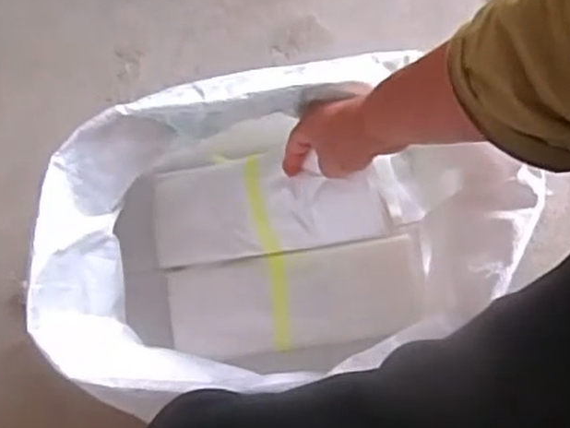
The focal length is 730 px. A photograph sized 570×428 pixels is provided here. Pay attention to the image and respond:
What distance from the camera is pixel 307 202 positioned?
0.715m

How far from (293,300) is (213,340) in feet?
0.319

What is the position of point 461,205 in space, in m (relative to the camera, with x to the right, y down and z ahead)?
(0.153, -0.008, 0.640)

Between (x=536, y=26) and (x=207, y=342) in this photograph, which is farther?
(x=207, y=342)

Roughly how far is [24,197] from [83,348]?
0.334 meters

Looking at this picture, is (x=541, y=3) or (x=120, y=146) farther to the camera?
(x=120, y=146)

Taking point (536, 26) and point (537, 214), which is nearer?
point (536, 26)

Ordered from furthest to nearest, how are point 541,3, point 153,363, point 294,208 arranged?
point 294,208 → point 153,363 → point 541,3

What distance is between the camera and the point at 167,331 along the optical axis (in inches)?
30.15

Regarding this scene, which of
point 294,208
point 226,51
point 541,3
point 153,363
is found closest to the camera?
point 541,3

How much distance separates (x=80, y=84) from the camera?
866mm

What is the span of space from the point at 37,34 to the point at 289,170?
38.5cm

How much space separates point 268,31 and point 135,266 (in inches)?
12.91

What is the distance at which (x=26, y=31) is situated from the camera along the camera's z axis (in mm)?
880

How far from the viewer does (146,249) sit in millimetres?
770

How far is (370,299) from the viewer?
2.643 ft

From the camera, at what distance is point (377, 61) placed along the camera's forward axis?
2.120ft

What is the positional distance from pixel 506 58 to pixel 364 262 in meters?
0.414

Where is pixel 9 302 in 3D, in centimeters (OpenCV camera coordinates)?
(-30.7, 9.8, 80.8)

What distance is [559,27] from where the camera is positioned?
1.255 ft

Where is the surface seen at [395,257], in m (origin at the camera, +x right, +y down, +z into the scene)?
(0.121, 0.048, 0.812)

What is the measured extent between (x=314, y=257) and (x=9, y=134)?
15.30 inches

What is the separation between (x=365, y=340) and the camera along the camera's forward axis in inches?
31.26
